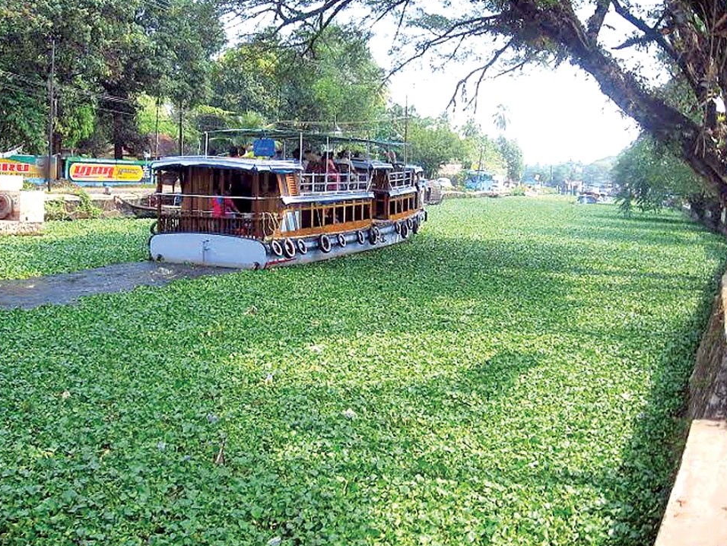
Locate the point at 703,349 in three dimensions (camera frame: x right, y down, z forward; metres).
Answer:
(3.38, 0.76, 7.38)

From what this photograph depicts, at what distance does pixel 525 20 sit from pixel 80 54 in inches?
846

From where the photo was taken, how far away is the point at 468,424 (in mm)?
5683

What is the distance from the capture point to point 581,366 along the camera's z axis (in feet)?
24.7

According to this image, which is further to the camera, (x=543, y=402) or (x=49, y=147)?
(x=49, y=147)

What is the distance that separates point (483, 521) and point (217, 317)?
5868 mm

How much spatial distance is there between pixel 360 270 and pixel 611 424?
29.3 feet

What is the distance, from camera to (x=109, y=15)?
28.9 metres

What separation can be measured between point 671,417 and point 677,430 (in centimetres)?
35

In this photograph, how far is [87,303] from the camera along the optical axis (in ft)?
33.4

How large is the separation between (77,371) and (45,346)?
3.79 feet

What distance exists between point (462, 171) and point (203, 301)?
60.8 meters

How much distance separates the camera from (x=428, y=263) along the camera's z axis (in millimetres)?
15484

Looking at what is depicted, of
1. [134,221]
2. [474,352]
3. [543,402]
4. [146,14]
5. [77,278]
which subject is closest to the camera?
[543,402]

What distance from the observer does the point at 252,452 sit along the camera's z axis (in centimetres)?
502

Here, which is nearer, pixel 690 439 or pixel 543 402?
pixel 690 439

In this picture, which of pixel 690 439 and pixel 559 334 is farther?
pixel 559 334

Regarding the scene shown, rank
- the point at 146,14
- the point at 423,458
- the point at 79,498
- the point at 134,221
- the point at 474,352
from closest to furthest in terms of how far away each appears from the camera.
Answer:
the point at 79,498 → the point at 423,458 → the point at 474,352 → the point at 134,221 → the point at 146,14

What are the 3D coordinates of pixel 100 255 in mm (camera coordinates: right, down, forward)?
(-5433, -370, 15312)

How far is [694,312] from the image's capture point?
10923 mm

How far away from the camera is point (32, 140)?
29830 millimetres

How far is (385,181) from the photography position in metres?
19.0

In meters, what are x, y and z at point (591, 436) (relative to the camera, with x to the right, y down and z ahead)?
(1.70, 1.22, 5.51)
